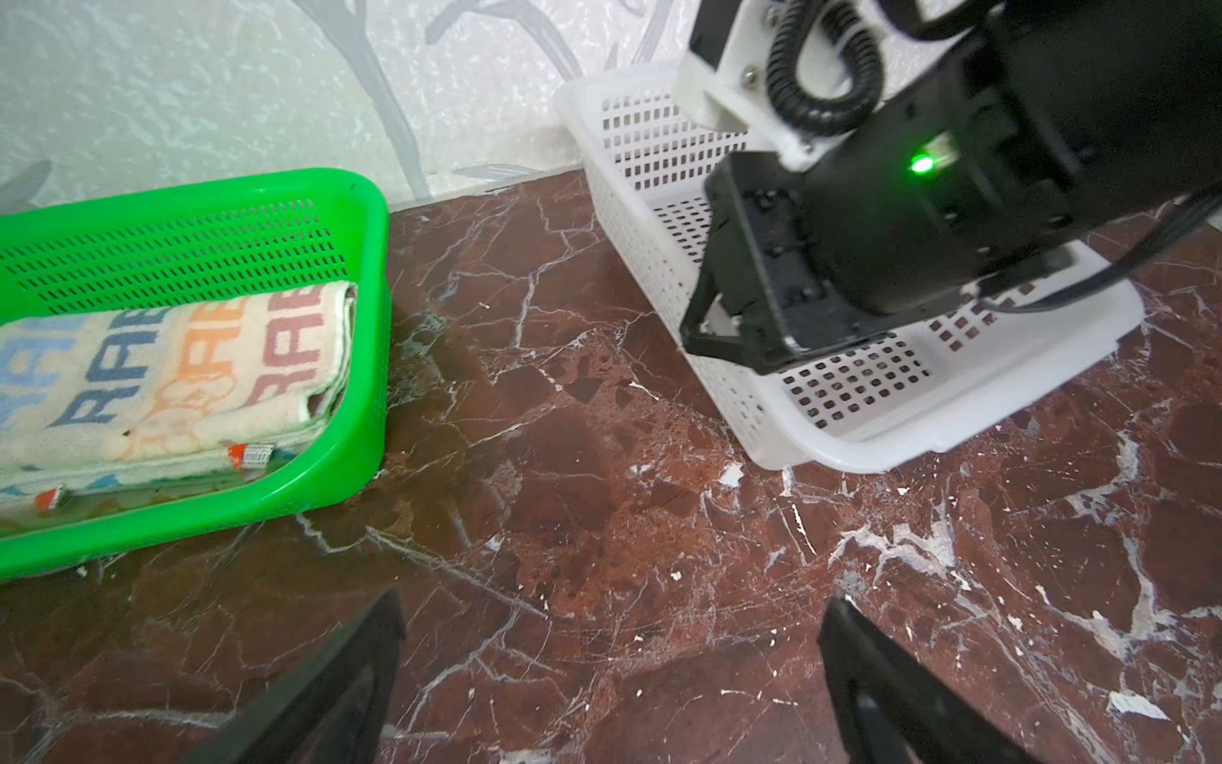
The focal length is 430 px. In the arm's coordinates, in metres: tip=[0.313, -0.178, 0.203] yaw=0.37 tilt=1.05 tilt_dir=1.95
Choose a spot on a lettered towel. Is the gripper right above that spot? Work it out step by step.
Lettered towel: pixel (133, 393)
Where the gripper would land: (610, 666)
Error right in the picture ≈ -0.334 m
Error up in the picture ≈ 0.152 m
Picture right, in the arm's axes = (cos(yaw), sin(yaw)) = (cos(0.37), sin(0.37)) = (0.932, 0.362)
Picture up, in the arm's axes = (-sin(yaw), cos(yaw)) = (-0.362, 0.932)
Move = error right × picture right + error up × picture up = -0.334 × (0.932, 0.362) + 0.152 × (-0.362, 0.932) = (-0.366, 0.021) m
New position = tip + move = (0.313, -0.178) + (-0.366, 0.021) = (-0.053, -0.157) m
Length of the move = √((-0.366)² + 0.021²) = 0.367 m
Lined up (within 0.02 m)? 0.367 ≥ 0.02, so no
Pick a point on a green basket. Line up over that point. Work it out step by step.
Green basket: pixel (223, 240)
Where the gripper would land: (610, 666)
Error right in the picture ≈ -0.319 m
Error up in the picture ≈ 0.280 m
Picture right, in the arm's axes = (cos(yaw), sin(yaw)) = (cos(0.37), sin(0.37)) = (0.932, 0.362)
Picture up, in the arm's axes = (-sin(yaw), cos(yaw)) = (-0.362, 0.932)
Move = error right × picture right + error up × picture up = -0.319 × (0.932, 0.362) + 0.280 × (-0.362, 0.932) = (-0.399, 0.145) m
New position = tip + move = (0.313, -0.178) + (-0.399, 0.145) = (-0.086, -0.033) m
Length of the move = √((-0.399)² + 0.145²) = 0.425 m
Lined up before the move (within 0.02 m)? 0.425 ≥ 0.02, so no
